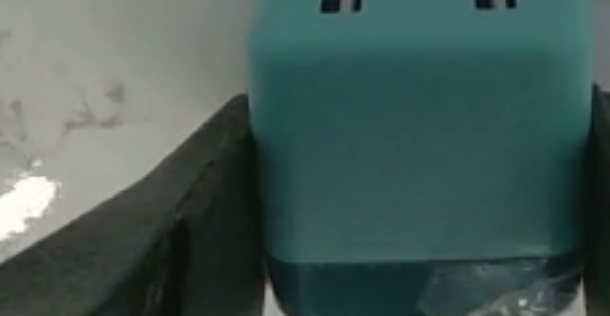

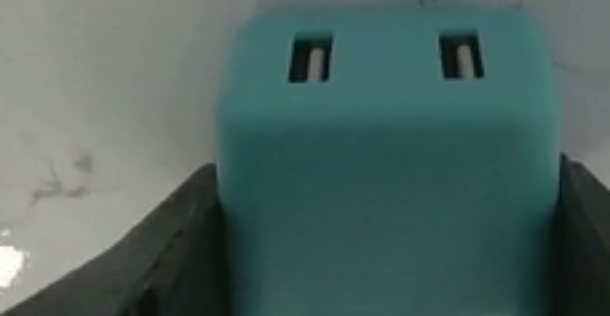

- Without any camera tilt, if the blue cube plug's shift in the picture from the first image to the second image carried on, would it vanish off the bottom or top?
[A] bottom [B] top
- [A]
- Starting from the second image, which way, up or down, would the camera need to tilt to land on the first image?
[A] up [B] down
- [B]
